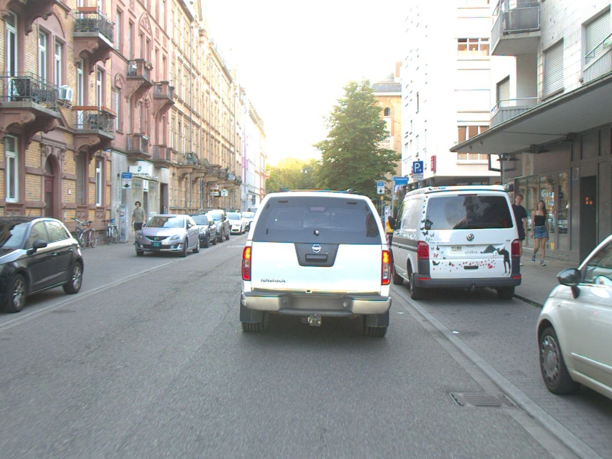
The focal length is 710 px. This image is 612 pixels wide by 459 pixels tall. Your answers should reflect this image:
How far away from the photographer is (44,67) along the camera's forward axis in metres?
24.4

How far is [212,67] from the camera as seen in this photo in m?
66.3

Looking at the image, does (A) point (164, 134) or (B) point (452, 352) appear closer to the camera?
(B) point (452, 352)

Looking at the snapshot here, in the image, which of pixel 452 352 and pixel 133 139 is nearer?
pixel 452 352

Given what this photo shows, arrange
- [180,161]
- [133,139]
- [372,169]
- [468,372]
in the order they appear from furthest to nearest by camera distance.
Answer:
[372,169] > [180,161] > [133,139] > [468,372]

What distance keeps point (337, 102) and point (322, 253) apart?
5776 cm

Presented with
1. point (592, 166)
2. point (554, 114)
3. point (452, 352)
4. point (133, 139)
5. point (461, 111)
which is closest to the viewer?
point (452, 352)

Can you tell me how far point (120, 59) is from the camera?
109 feet

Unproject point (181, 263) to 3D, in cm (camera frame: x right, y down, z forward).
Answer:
(-374, 97, 2111)

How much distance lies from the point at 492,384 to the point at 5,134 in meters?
17.9

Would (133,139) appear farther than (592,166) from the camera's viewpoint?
Yes

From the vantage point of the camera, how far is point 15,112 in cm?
2050

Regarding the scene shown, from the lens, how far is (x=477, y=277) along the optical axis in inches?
486

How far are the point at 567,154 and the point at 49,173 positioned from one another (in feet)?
56.8

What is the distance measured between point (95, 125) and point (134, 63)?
325 inches

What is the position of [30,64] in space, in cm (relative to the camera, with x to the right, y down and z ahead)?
(-904, -516, 2261)

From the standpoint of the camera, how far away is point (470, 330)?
31.9 ft

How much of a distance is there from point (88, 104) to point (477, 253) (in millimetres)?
20846

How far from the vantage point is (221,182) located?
67915 millimetres

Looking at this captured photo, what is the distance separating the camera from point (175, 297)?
1260 cm

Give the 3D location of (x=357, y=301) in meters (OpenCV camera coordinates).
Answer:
(0.57, 0.76, 7.87)

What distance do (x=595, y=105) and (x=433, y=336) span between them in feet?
27.8

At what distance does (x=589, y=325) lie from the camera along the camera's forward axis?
5714 millimetres
